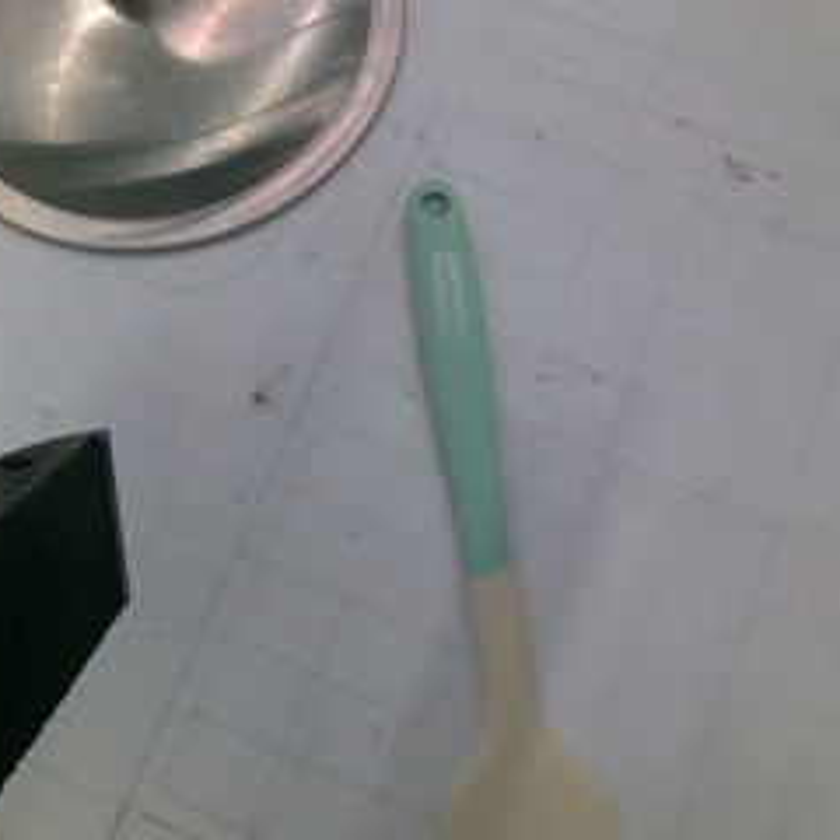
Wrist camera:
> Length of the green handle at (442, 260) (longest side)? Round it.
11cm
> Need depth of the green handle at (442, 260) from the camera. Round it.
20cm
> Depth estimate for the green-handled spatula at (530, 796), please. Round it.
18cm
